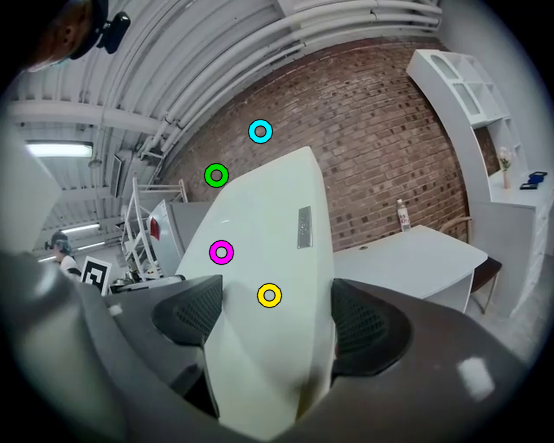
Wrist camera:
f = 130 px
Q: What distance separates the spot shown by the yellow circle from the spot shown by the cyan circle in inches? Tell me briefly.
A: Approximately 50.8 inches.
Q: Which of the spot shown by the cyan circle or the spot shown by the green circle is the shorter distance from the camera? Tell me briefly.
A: The spot shown by the cyan circle, it seems.
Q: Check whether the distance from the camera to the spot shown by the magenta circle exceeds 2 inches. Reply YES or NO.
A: YES
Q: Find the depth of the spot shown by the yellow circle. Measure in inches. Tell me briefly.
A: Estimated at 2.5 inches.
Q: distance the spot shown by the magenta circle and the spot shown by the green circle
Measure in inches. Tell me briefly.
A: That's roughly 55.9 inches.
